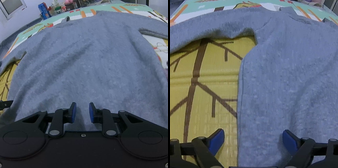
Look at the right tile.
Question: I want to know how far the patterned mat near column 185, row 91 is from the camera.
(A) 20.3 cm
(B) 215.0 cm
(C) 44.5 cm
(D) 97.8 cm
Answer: A

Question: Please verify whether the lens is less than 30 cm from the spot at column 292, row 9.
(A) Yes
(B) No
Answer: B

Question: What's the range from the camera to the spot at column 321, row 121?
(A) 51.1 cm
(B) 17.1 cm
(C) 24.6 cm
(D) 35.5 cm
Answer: B

